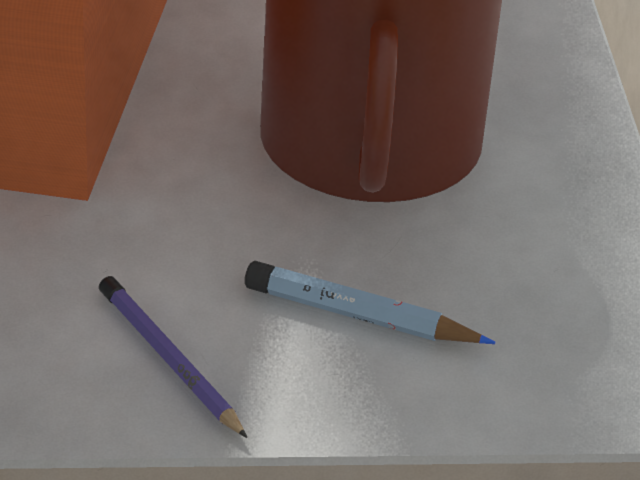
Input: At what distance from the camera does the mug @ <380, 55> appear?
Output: roughly 0.665 m
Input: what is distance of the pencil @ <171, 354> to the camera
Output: roughly 0.650 m
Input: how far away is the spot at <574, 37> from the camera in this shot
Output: roughly 0.833 m
